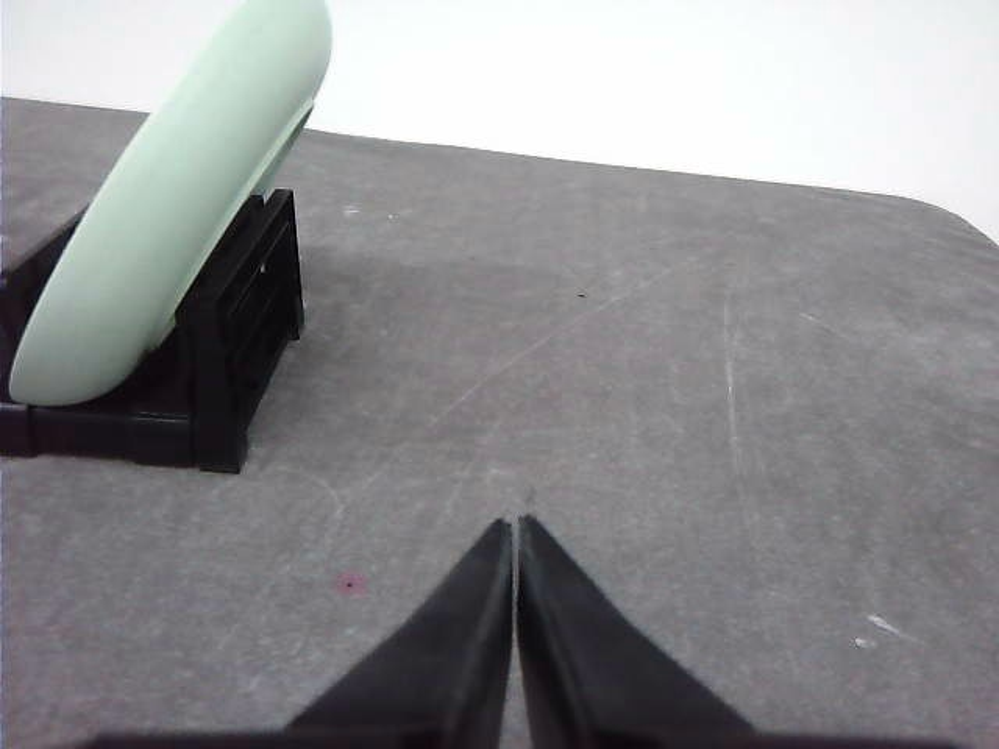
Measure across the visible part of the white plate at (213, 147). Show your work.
Real span ≈ 4.0 cm
Opposite edges: (117, 164), (222, 235)
Span in pixels = √((222 - 117)² + (235 - 164)²) = 127 px
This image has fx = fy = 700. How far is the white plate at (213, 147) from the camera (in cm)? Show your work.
Distance from the camera = focal length × real span / span in pixels = 700 × 4.0 / 127 = 22.0 cm
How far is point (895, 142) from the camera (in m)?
0.669
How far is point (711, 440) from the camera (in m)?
0.340
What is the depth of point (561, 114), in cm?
67.0
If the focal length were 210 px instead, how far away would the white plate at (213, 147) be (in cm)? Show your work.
Distance from the camera = focal length × real span / span in pixels = 210 × 4.0 / 127 = 6.6 cm
